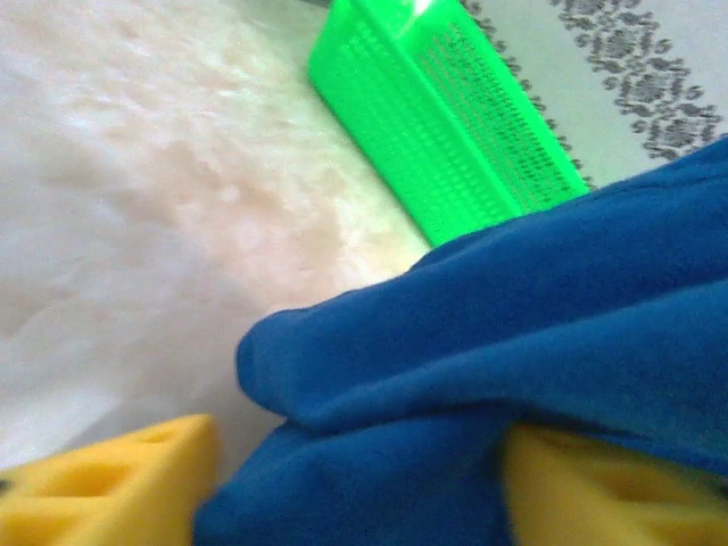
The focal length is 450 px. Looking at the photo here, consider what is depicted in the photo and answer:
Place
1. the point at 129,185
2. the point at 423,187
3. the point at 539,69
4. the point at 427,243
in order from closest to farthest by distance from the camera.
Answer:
1. the point at 129,185
2. the point at 423,187
3. the point at 427,243
4. the point at 539,69

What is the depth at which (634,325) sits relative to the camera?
0.064 metres

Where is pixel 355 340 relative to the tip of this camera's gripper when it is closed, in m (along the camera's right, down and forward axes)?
(-0.001, -0.020, 0.005)

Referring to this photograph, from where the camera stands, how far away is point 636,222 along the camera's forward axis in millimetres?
73

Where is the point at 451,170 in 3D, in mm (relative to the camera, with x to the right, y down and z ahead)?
(77, -86, 362)

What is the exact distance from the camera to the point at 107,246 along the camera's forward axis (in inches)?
8.85

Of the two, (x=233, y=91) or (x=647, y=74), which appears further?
(x=647, y=74)

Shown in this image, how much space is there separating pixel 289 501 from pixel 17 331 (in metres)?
0.167

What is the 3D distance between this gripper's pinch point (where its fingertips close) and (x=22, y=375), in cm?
16.1

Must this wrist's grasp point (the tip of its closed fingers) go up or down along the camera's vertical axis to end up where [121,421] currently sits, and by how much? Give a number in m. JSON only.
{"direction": "down", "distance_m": 0.029}

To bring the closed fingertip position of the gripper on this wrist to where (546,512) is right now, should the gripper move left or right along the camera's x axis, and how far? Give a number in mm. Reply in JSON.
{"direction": "right", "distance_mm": 30}

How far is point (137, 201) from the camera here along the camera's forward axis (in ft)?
0.810

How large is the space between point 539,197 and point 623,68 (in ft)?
0.539

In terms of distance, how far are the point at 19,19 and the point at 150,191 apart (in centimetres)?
11.8

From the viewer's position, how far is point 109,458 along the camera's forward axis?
0.072m

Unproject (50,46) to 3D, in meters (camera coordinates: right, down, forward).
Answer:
(-0.175, -0.132, 0.253)

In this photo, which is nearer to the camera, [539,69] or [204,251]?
[204,251]

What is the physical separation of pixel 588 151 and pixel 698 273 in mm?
550

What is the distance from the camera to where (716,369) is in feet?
0.185

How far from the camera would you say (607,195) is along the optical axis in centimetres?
8.4

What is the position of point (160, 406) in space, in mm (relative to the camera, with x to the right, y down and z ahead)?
(-92, 61, 209)

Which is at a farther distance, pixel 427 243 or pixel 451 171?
pixel 427 243

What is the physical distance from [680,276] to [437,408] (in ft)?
0.146

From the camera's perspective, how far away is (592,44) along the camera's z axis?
0.509 m

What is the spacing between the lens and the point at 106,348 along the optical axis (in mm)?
204

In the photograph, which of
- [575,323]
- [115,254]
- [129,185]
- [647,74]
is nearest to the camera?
[575,323]

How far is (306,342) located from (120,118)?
229 mm
